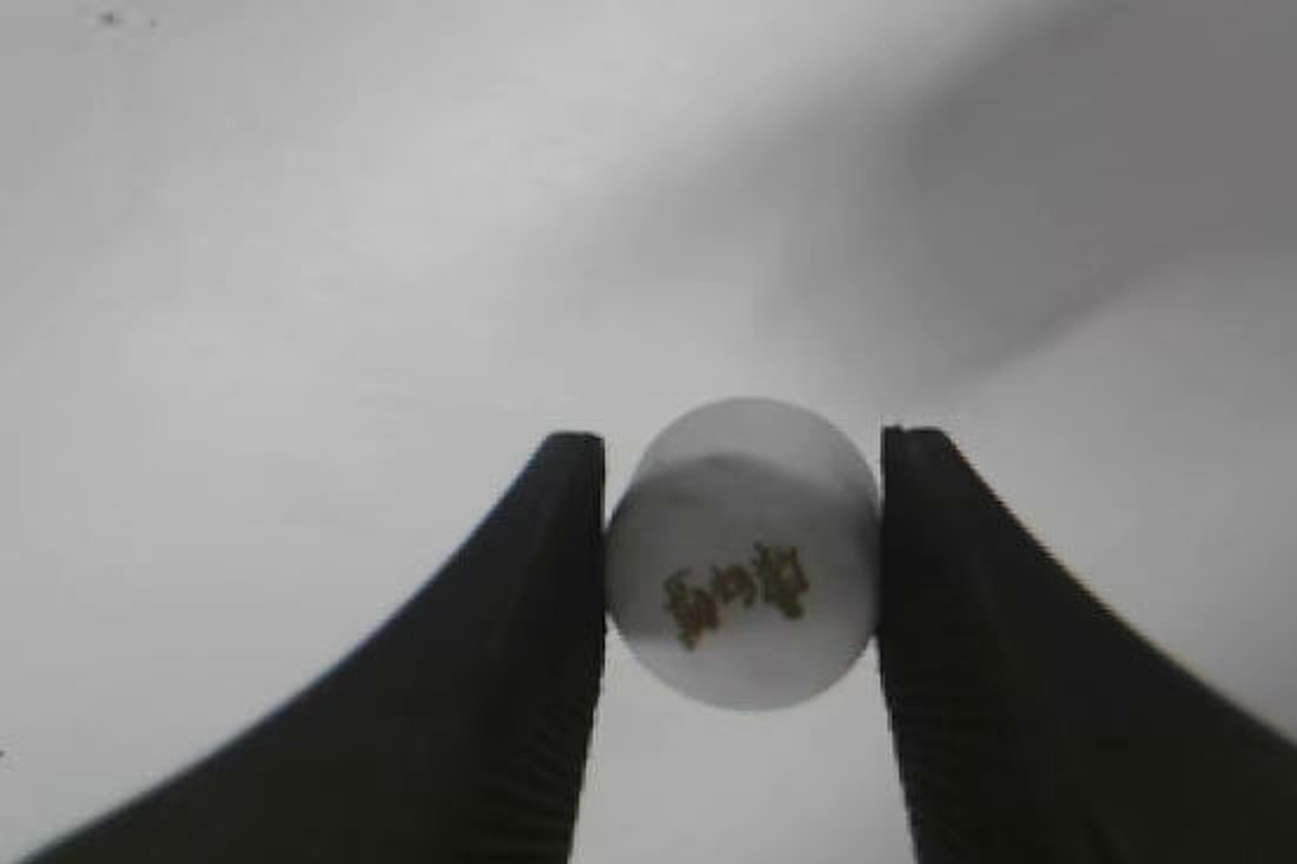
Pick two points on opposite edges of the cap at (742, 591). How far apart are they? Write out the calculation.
Physical span ≈ 3.1 cm
Opposite edges: (742, 399), (742, 709)
Apparent span = 709 − 399 = 310 px
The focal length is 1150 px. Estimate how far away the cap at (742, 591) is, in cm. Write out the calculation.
Distance from the camera = focal length × physical span / apparent span = 1150 × 3.1 / 310 = 11.5 cm
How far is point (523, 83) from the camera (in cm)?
15.8
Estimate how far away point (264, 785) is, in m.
0.064
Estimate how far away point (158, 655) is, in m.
0.199
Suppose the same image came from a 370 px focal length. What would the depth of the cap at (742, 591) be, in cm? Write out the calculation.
Distance from the camera = focal length × physical span / apparent span = 370 × 3.1 / 310 = 3.7 cm
